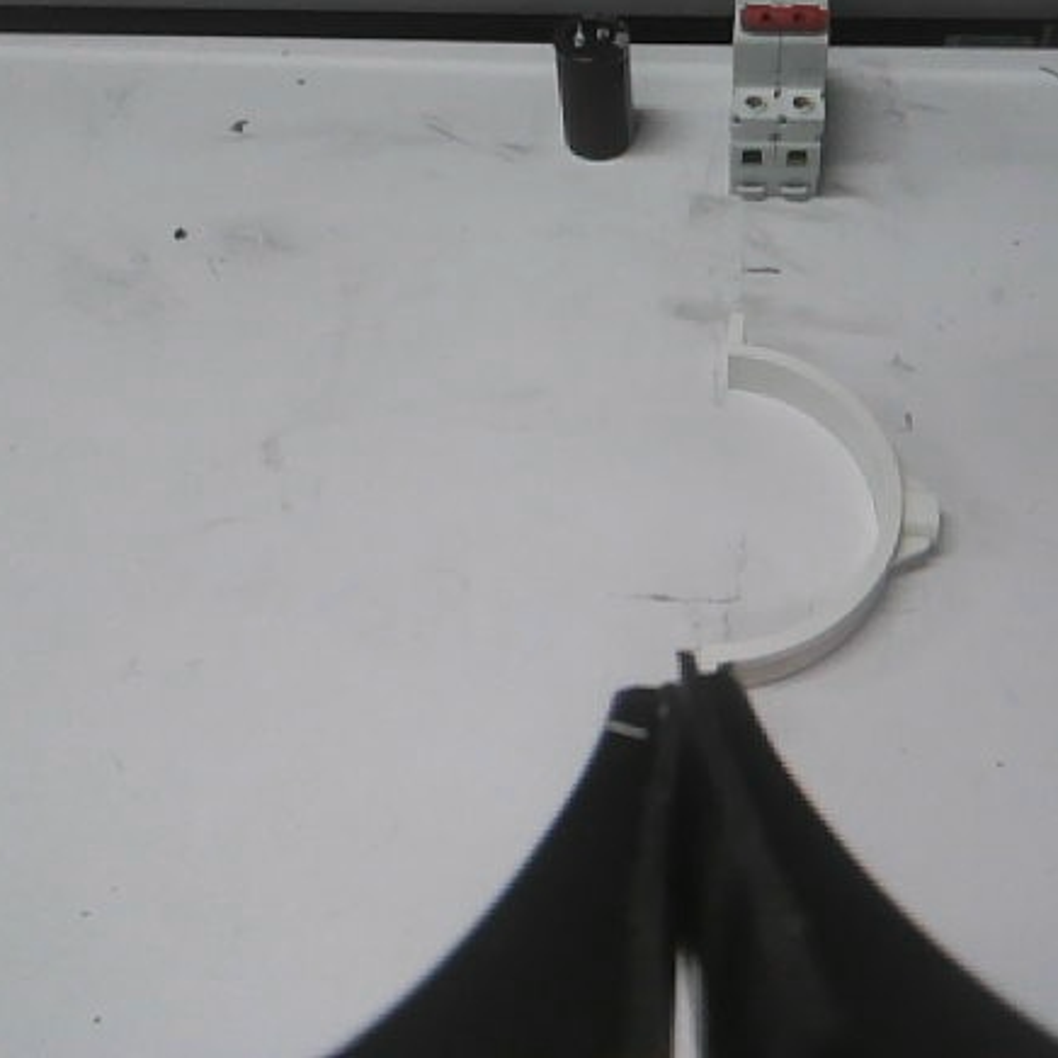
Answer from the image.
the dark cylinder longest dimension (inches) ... 2.2
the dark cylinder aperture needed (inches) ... 1.1
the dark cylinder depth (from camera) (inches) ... 18.1
